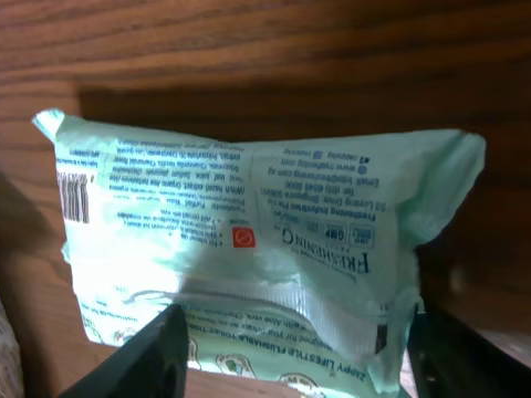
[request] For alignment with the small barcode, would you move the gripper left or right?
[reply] Left.
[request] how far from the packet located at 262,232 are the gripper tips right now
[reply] Approx. 3.1 cm.
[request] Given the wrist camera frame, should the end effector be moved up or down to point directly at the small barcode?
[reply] Up.
